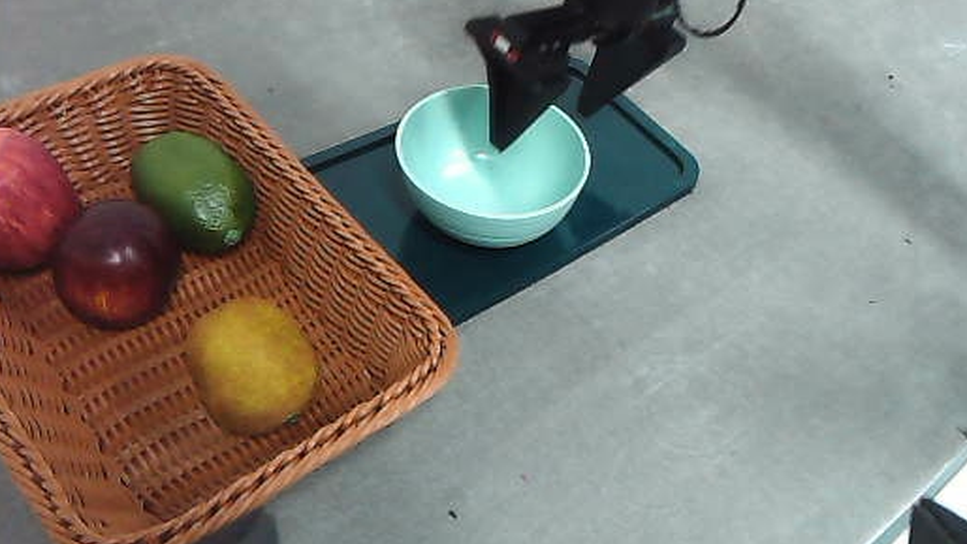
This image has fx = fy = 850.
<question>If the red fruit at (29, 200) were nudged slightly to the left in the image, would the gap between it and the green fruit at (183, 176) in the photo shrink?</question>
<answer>no</answer>
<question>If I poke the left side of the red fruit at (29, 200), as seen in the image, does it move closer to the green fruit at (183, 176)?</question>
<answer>yes</answer>
